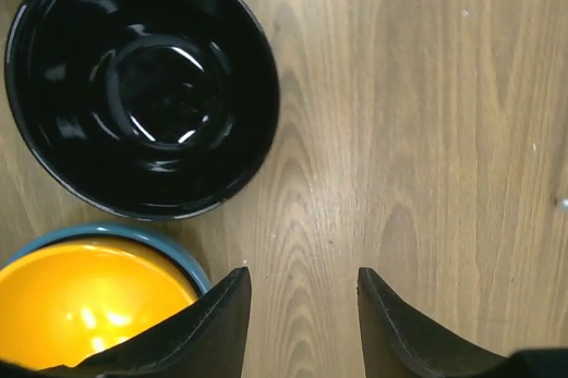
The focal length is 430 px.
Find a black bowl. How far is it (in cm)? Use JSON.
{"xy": [141, 77], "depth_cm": 22.0}
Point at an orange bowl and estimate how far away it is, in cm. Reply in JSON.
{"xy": [69, 301], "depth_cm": 23.5}
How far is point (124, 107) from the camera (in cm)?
22.0
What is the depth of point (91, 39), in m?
0.20
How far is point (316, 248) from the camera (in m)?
0.28
